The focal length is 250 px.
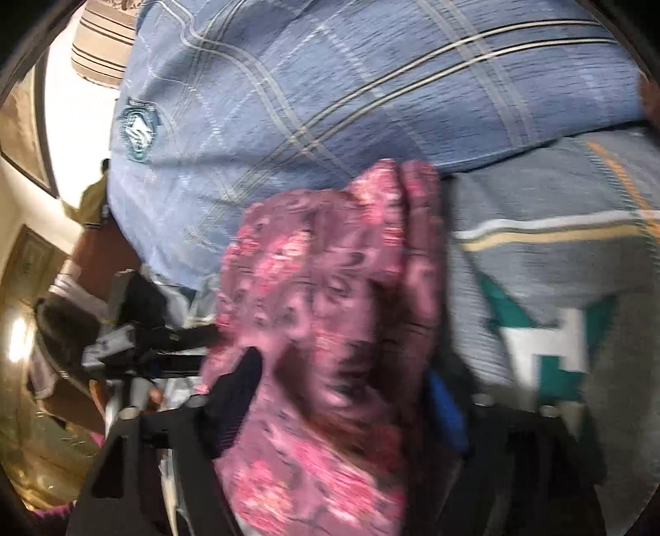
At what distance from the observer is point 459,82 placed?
0.391 ft

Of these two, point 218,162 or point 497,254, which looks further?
point 218,162

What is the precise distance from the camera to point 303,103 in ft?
0.58

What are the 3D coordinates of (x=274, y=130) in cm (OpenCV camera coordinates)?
(-5.7, -14.2, 20.6)

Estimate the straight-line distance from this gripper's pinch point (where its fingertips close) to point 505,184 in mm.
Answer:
149

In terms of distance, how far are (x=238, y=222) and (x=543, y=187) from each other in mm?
357

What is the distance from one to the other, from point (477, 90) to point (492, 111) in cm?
1.8

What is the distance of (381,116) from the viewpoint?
6.40 inches

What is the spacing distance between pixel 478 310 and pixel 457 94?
0.478ft

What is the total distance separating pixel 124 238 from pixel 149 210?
0.38 metres

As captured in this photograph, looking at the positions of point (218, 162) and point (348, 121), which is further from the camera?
point (218, 162)

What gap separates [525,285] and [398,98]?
150mm

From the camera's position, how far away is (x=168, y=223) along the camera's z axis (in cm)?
43.5

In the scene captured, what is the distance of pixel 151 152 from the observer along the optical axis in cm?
30.0

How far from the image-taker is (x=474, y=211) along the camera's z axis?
0.455 feet

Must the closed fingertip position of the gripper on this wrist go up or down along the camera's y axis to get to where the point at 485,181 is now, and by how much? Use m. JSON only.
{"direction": "up", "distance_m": 0.106}

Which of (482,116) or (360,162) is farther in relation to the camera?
(360,162)

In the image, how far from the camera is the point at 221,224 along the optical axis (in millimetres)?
365

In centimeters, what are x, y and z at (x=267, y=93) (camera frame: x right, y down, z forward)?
(-6.0, -16.9, 17.9)

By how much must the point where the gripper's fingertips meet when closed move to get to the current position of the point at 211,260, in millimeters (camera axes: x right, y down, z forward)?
(-244, -76, 334)

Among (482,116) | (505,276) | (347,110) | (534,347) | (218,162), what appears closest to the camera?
(534,347)

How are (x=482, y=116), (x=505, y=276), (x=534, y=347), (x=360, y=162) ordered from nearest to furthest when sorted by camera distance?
(x=534, y=347)
(x=505, y=276)
(x=482, y=116)
(x=360, y=162)

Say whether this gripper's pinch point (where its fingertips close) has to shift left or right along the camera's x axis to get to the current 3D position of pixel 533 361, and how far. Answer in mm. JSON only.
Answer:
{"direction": "right", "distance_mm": 81}

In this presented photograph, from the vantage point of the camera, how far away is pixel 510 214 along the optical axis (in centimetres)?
11.8

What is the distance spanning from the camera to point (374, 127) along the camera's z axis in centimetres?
17.1

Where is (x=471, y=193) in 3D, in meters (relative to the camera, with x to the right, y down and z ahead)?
(0.094, -0.060, 0.149)

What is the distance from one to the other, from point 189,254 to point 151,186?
172 mm
